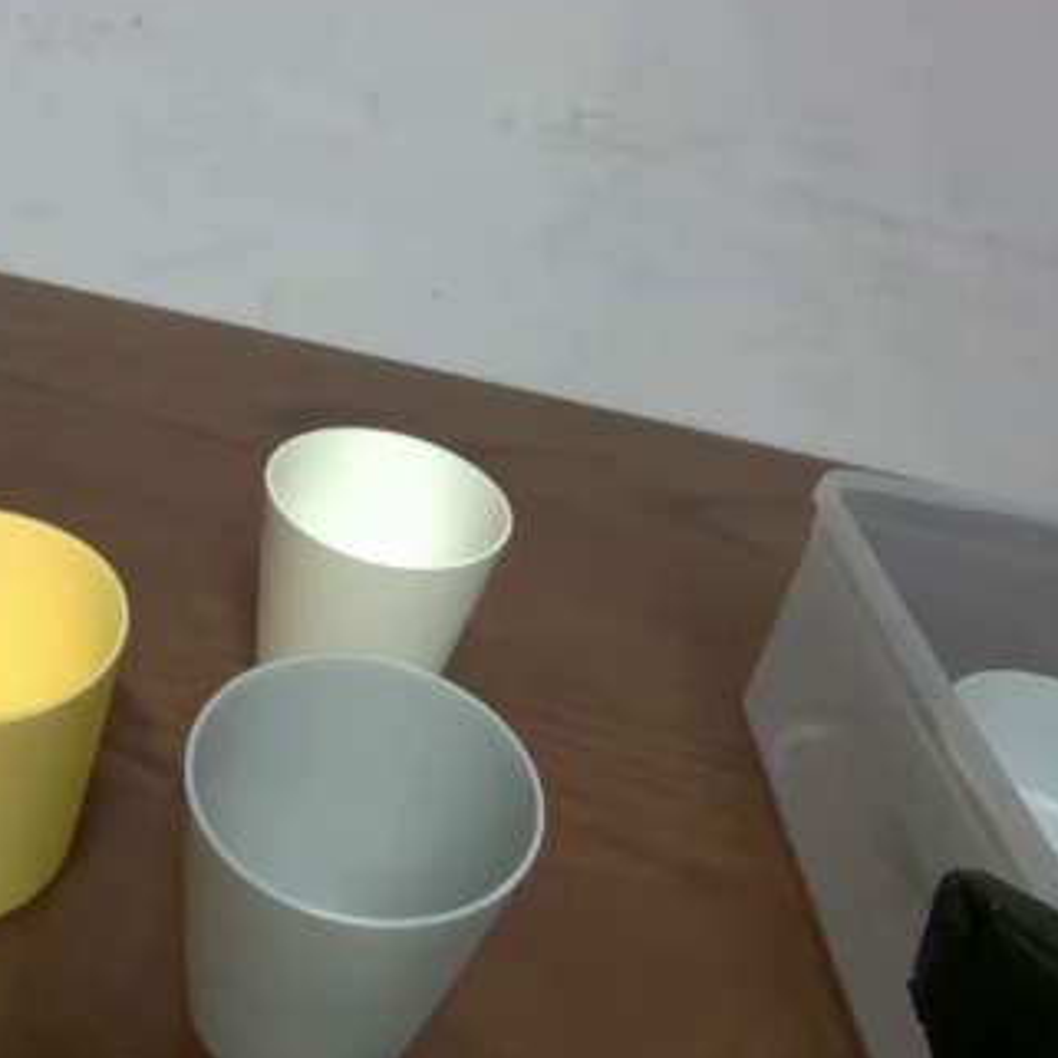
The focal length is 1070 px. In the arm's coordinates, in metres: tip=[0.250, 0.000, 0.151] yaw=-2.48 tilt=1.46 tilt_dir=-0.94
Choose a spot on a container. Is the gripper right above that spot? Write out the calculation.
Container: pixel (954, 585)
Going straight down, the gripper lands: below the picture
Error right in the picture ~ 0.232 m
Error up in the picture ~ 0.254 m
Picture right, in the arm's axes = (cos(yaw), sin(yaw)) = (cos(-2.48), sin(-2.48)) = (-0.789, -0.614)
Picture up, in the arm's axes = (-sin(yaw), cos(yaw)) = (0.614, -0.789)
Move = error right * picture right + error up * picture up = 0.232 * (-0.789, -0.614) + 0.254 * (0.614, -0.789) = (-0.027, -0.343) m
Goal = tip + move = (0.250, 0.000) + (-0.027, -0.343) = (0.223, -0.343) m
Length of the move = sqrt((-0.027)**2 + (-0.343)**2) = 0.344 m
Lined up (within 0.02 m)? 0.344 >= 0.02, so no
